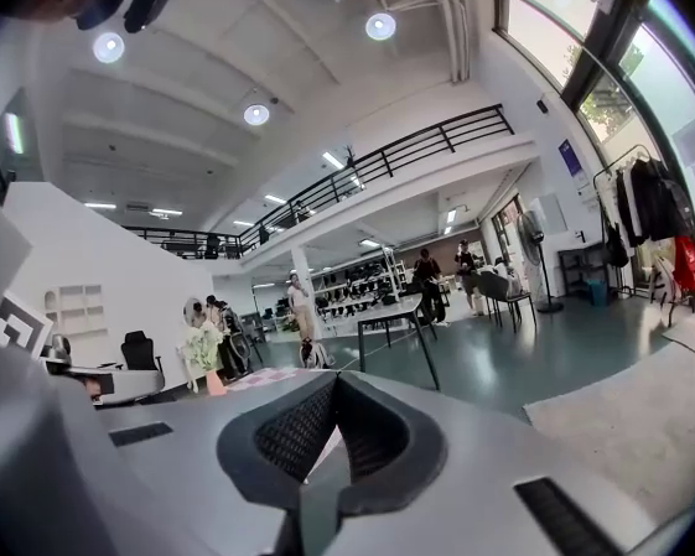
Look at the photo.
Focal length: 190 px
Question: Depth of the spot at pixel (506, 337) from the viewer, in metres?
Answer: 1.86 m.

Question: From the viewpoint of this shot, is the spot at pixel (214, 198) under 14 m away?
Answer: Yes.

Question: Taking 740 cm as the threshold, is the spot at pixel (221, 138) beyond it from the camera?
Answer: No.

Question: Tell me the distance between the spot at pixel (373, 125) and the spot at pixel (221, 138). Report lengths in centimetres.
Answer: 451 cm.

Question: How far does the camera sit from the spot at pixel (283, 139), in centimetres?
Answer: 459 cm.

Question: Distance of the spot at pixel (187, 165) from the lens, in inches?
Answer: 174 in.

